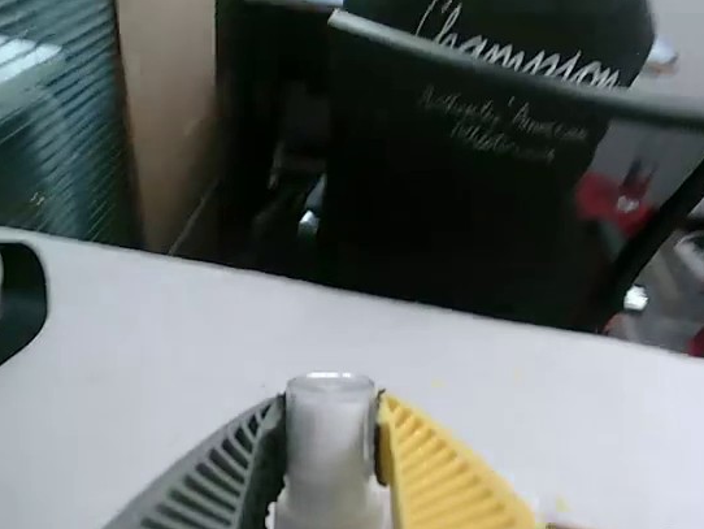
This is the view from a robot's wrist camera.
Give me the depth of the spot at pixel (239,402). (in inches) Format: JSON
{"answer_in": 17.2}
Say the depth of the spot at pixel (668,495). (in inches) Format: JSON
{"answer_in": 16.6}
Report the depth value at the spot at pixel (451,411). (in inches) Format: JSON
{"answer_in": 17.7}
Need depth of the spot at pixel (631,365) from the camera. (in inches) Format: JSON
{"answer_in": 20.0}
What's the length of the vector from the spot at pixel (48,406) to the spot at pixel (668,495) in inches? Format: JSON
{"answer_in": 17.9}
